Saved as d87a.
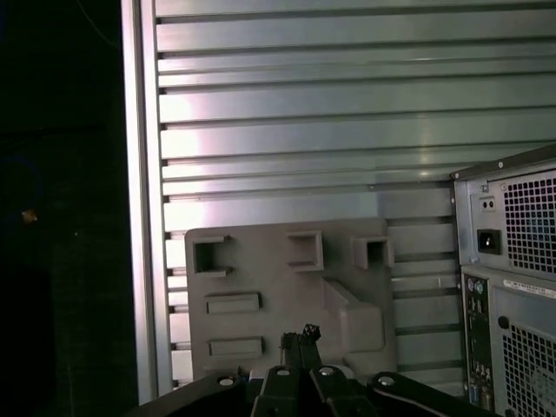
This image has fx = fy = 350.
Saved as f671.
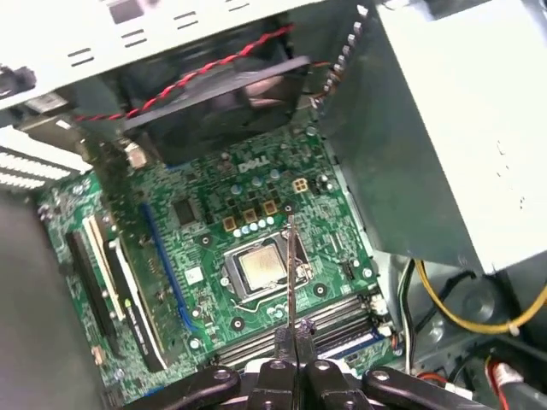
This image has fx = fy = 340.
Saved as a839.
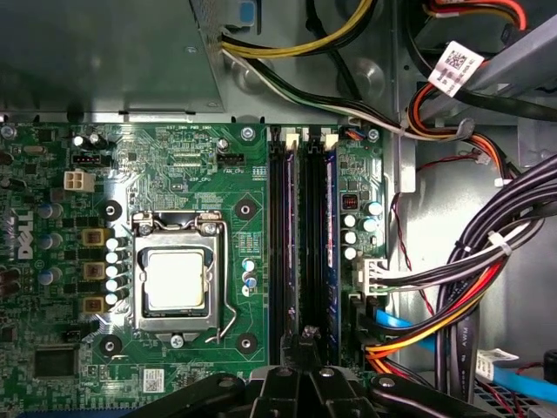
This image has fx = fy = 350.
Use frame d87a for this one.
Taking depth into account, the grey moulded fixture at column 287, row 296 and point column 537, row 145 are 328 mm apart.
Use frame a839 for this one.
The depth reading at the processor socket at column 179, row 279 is 188 mm.
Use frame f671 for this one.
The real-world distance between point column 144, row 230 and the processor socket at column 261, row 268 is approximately 98 mm.
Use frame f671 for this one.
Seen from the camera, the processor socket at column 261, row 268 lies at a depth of 283 mm.
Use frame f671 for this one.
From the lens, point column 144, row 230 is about 260 mm away.
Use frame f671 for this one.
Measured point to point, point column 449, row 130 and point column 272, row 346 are 214 mm apart.
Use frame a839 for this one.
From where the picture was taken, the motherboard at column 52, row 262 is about 189 mm away.
